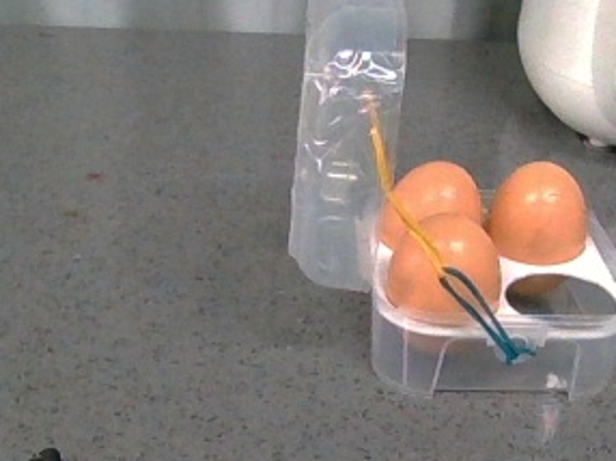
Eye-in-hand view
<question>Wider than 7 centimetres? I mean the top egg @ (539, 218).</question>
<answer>no</answer>
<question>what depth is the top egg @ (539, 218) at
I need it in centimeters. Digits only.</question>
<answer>34.5</answer>
